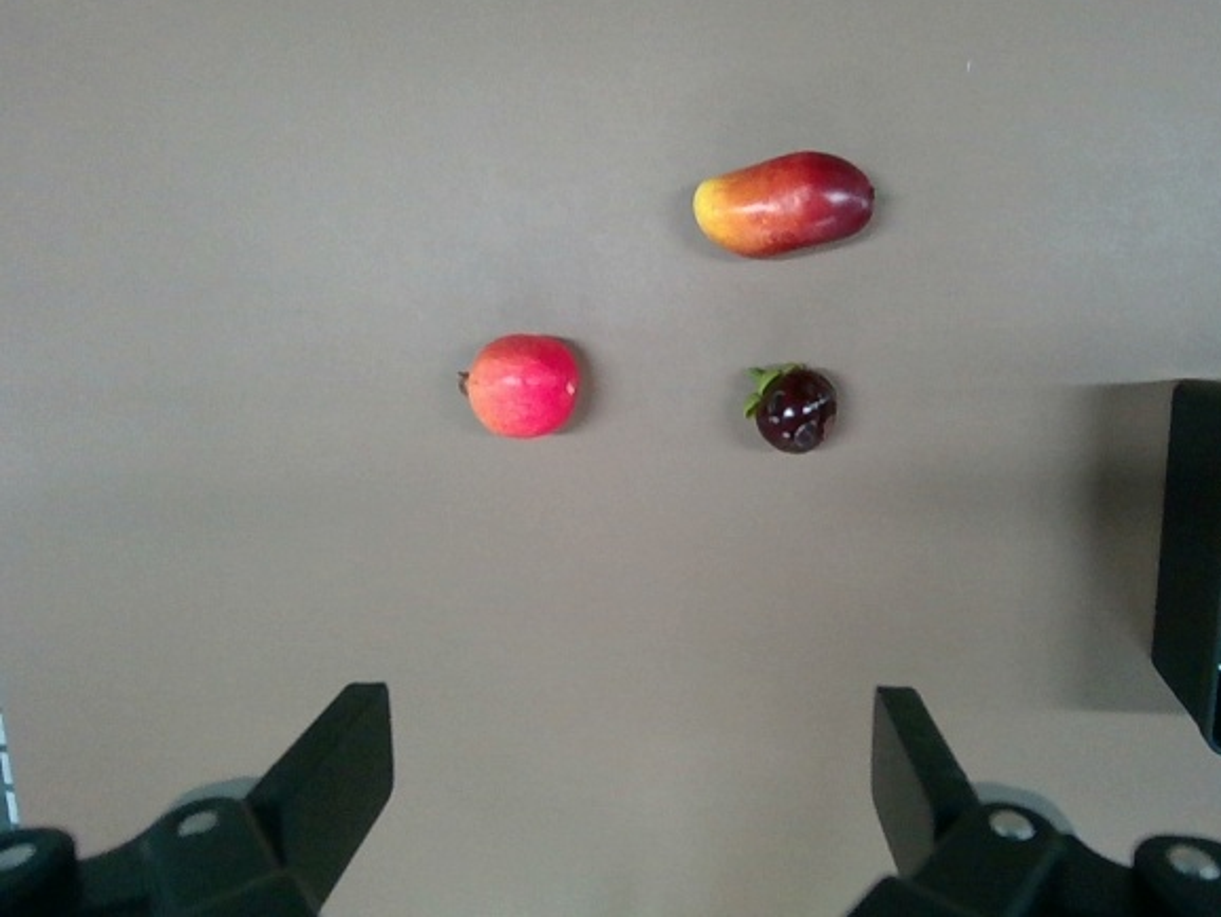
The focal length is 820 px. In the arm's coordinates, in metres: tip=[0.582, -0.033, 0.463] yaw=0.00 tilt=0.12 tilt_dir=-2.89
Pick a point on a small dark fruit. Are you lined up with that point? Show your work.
Small dark fruit: pixel (791, 404)
Where the gripper would land: (741, 427)
Gap right in the image ≈ 0.037 m
Gap up in the image ≈ 0.022 m
Image right, in the arm's axes = (cos(yaw), sin(yaw)) = (cos(0.00), sin(0.00)) = (1.000, 0.000)
Image up, in the arm's axes = (-sin(yaw), cos(yaw)) = (0.000, 1.000)
Move = gap right · image right + gap up · image up = 0.037 · (1.000, 0.000) + 0.022 · (0.000, 1.000) = (0.037, 0.022) m
Goal = tip + move = (0.582, -0.033) + (0.037, 0.022) = (0.619, -0.011) m
Distance to move = √(0.037² + 0.022²) = 0.043 m
Lined up (within 0.02 m)? 0.043 ≥ 0.02, so no
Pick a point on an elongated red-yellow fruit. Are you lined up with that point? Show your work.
Elongated red-yellow fruit: pixel (795, 199)
Where the gripper would land: (741, 427)
Gap right in the image ≈ 0.041 m
Gap up in the image ≈ 0.160 m
Image right, in the arm's axes = (cos(yaw), sin(yaw)) = (cos(0.00), sin(0.00)) = (1.000, 0.000)
Image up, in the arm's axes = (-sin(yaw), cos(yaw)) = (0.000, 1.000)
Move = gap right · image right + gap up · image up = 0.041 · (1.000, 0.000) + 0.160 · (0.000, 1.000) = (0.041, 0.160) m
Goal = tip + move = (0.582, -0.033) + (0.041, 0.160) = (0.623, 0.127) m
Distance to move = √(0.041² + 0.160²) = 0.165 m
Lined up (within 0.02 m)? 0.165 ≥ 0.02, so no
